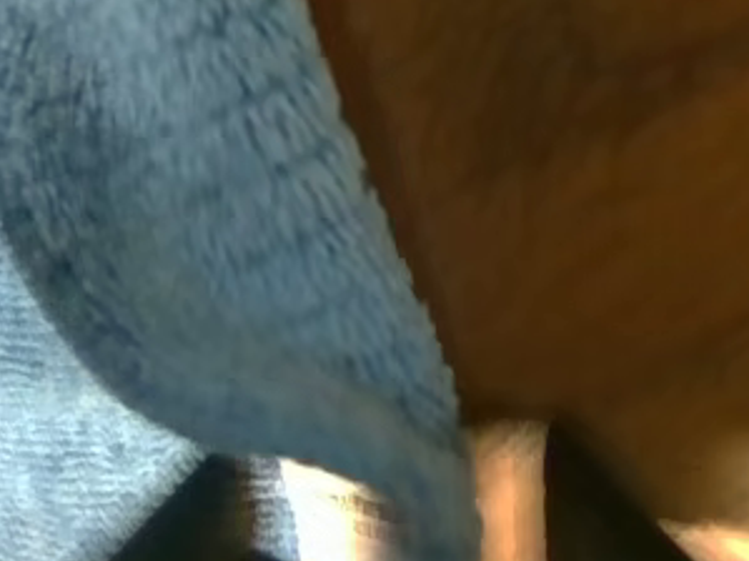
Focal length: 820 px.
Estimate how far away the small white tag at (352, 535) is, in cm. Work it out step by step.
Real size ≈ 1.3 cm
Edges: (292, 515), (397, 550)
Size in pixels = sqrt((397 - 292)^2 + (550 - 515)^2) = 111 px
Distance from the camera = focal length * real size / size in pixels = 820 * 1.3 / 111 = 9.6 cm
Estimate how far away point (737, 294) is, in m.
0.08
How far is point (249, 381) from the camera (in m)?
0.10
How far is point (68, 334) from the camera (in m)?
0.10
